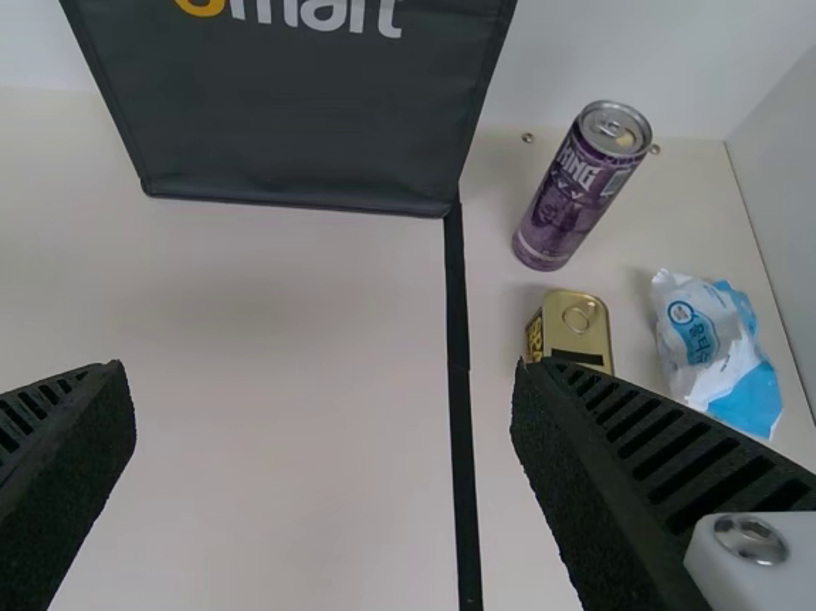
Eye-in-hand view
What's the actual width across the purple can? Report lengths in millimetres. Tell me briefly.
Looks like 54 mm.

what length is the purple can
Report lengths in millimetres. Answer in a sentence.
I'd put the purple can at 153 mm.

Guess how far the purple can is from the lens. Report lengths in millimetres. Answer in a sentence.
I'd estimate 394 mm.

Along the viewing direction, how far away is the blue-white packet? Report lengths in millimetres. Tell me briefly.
Close to 420 mm.

